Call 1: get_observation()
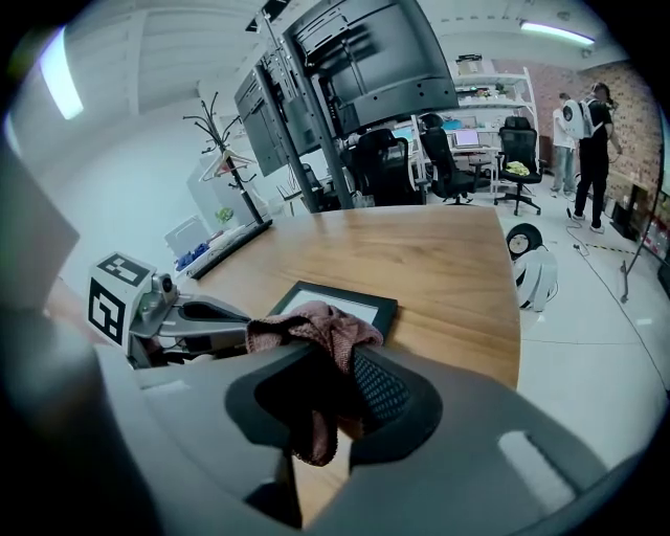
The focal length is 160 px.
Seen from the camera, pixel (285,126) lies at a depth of 54.6 cm.
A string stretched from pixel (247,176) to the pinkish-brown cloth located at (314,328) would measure 164.4 cm.
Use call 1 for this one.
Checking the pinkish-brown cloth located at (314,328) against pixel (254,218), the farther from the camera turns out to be pixel (254,218).
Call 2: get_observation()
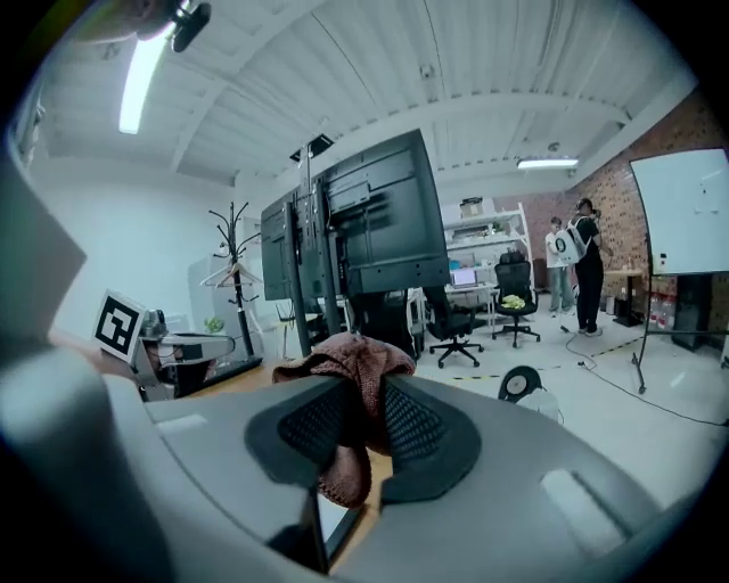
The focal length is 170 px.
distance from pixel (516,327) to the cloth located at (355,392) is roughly 266.7 cm
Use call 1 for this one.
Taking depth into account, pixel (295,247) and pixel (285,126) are 60.8 cm apart.
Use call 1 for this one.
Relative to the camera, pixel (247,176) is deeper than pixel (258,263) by 83.4 cm.
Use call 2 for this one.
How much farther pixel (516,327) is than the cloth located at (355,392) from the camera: 171.4 cm.
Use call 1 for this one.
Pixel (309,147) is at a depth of 63.8 cm.
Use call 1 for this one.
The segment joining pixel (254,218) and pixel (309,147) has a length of 71.3 cm.
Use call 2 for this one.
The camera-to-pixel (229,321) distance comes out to 139.7 cm.
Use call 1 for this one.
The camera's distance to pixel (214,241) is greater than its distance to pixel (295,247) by 54.9 cm.
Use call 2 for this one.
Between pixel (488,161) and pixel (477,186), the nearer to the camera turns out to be pixel (488,161).
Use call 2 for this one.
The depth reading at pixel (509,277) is 203.0 cm.
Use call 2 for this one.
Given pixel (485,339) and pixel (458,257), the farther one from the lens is pixel (458,257).
